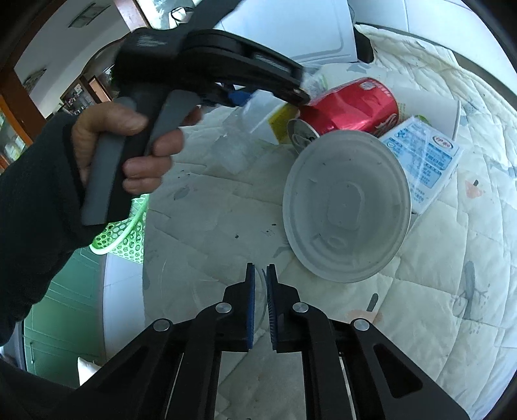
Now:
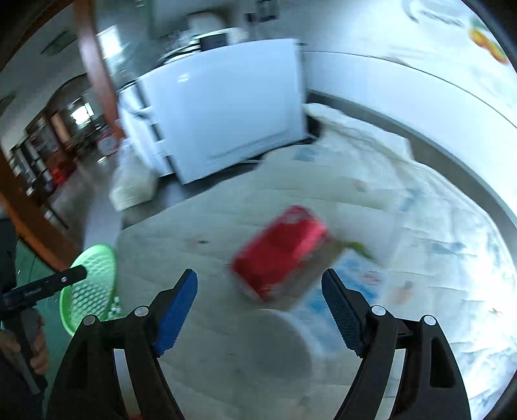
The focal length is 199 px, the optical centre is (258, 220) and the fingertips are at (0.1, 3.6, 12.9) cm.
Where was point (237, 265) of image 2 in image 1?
[305, 114]
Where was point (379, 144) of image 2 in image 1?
[429, 54]
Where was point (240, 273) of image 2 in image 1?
[309, 122]
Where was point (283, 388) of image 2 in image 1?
[349, 268]
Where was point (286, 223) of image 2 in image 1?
[360, 87]
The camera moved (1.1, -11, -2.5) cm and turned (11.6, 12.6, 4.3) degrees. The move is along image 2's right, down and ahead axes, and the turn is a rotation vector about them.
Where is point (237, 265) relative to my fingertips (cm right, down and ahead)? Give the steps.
In image 1: (305, 114)
Lens distortion: too large to triangulate
Depth by eye ≈ 19.7 cm
Right of the camera = (x - centre x) · depth / focal length = (237 - 258) · 19.7 / 199 = -2.1 cm
Down from the camera = (y - centre y) · depth / focal length = (265 - 220) · 19.7 / 199 = 4.5 cm
From the fingertips = (right, down, depth) - fingertips = (-2.1, 4.5, 19.7) - (0.1, 3.6, 12.9) = (-2.2, 0.9, 6.8) cm
Would the fingertips close on that exact spot? no
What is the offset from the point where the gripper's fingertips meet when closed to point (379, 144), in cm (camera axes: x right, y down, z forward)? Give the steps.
In image 1: (429, 54)
Lens distortion: too large to triangulate
Depth by eye ≈ 24.1 cm
Right of the camera ≈ 18.1 cm
Down from the camera ≈ -11.2 cm
From the fingertips = (right, down, depth) - fingertips = (18.1, -11.2, 24.1) - (0.1, 3.6, 12.9) = (18.0, -14.8, 11.2) cm
Would the fingertips close on that exact spot? no
